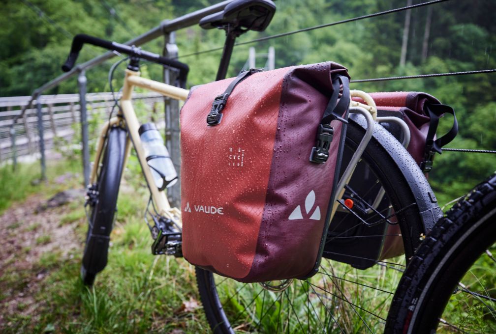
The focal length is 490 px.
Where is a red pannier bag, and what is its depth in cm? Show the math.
Pixel: (262, 170)
Edge pixels: (232, 277), (289, 68)
Size in the image = sqrt((289 - 232)^2 + (277 - 68)^2) = 217 px
True size ≈ 37.4 cm
Depth = focal length * true size / size in the image = 490 * 37.4 / 217 = 84.5 cm
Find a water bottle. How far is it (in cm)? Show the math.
Pixel: (157, 156)
Edge pixels: (144, 123), (169, 186)
Size in the image = sqrt((169 - 144)^2 + (186 - 123)^2) = 68 px
True size ≈ 18.5 cm
Depth = focal length * true size / size in the image = 490 * 18.5 / 68 = 133.3 cm
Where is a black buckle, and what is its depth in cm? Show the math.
Pixel: (322, 144)
Edge pixels: (317, 162), (327, 124)
Size in the image = sqrt((327 - 317)^2 + (162 - 124)^2) = 39 px
True size ≈ 6.8 cm
Depth = focal length * true size / size in the image = 490 * 6.8 / 39 = 85.4 cm
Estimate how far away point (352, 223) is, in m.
1.038
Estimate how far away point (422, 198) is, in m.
0.882
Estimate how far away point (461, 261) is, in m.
0.755
